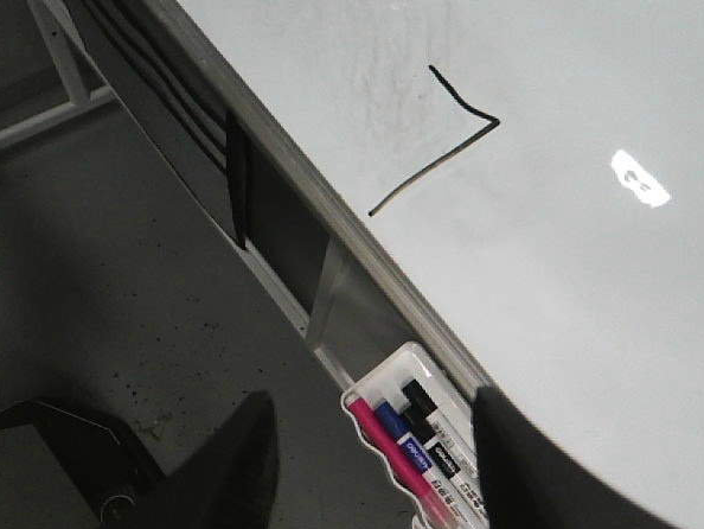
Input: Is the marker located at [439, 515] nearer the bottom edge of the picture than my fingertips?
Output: Yes.
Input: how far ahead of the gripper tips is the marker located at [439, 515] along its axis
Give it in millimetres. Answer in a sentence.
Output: Looking down the gripper's axis, the fingertips are behind the marker located at [439, 515] by 263 millimetres.
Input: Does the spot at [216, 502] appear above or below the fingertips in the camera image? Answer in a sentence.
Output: In the camera image, the spot at [216, 502] is below the fingertips.
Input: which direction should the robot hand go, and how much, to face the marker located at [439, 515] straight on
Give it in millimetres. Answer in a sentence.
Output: In the wrist camera view, aligning the jaws with the marker located at [439, 515] takes a move of 50 millimetres to the right and 269 millimetres down.
